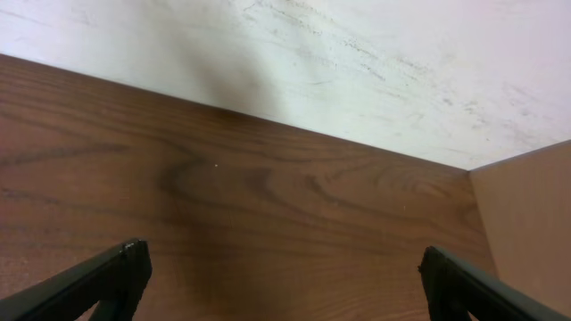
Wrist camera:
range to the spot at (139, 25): 22.4 cm.
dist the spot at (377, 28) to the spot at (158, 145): 22.8 cm.
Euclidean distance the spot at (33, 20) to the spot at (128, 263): 24.0 cm.
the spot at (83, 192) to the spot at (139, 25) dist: 14.4 cm.
